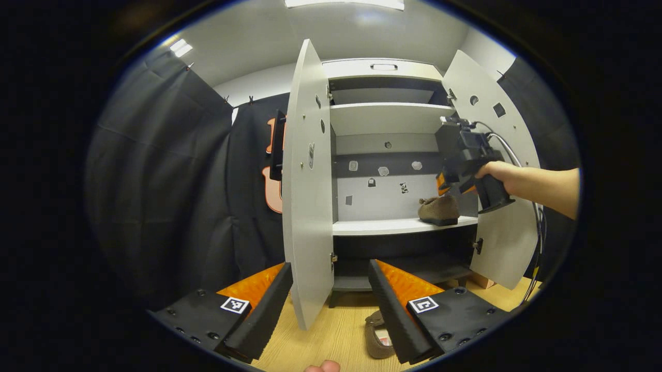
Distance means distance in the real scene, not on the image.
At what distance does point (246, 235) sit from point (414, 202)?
3.330 ft

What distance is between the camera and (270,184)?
3.231 feet

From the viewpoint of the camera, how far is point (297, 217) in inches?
8.87

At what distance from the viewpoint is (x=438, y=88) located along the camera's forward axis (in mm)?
458

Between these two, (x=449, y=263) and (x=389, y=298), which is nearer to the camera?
(x=389, y=298)

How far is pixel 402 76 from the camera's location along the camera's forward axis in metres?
0.463

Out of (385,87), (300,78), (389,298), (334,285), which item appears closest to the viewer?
(389,298)

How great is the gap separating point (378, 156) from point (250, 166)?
2.752ft

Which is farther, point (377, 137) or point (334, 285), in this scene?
point (377, 137)

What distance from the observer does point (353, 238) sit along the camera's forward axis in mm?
699

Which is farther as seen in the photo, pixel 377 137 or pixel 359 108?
pixel 377 137

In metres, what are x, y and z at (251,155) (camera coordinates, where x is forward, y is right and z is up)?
(1.057, -0.550, 0.275)

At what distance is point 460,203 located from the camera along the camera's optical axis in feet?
1.642

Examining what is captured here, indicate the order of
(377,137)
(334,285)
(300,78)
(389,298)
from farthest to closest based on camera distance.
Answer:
(377,137) → (334,285) → (300,78) → (389,298)

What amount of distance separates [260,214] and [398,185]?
33.72 inches

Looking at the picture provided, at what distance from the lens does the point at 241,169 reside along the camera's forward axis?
1.001 metres

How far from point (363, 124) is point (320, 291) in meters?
0.700

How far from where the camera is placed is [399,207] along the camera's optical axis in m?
0.705

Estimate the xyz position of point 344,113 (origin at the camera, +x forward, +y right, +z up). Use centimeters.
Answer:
(57.3, 5.6, 33.1)

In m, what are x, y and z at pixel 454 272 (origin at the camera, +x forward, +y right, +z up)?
(0.373, 0.424, -0.319)

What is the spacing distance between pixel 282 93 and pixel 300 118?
1232 mm

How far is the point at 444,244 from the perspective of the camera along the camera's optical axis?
60.8 cm

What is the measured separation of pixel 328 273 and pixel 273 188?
2.414 feet
